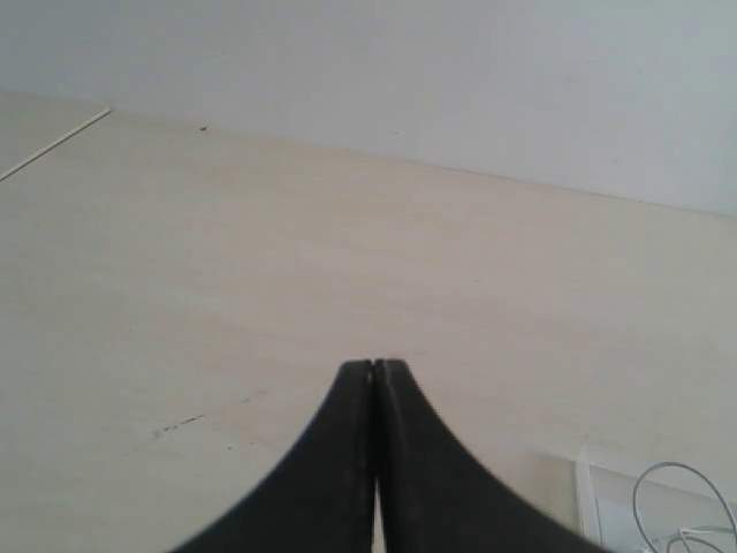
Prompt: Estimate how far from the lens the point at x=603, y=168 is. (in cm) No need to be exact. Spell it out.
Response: Sixty-six centimetres

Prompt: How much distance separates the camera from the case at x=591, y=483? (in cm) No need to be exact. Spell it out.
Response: Thirty-three centimetres

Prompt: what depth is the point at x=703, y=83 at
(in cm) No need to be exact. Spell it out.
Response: Sixty centimetres

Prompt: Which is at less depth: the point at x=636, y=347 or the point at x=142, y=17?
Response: The point at x=636, y=347

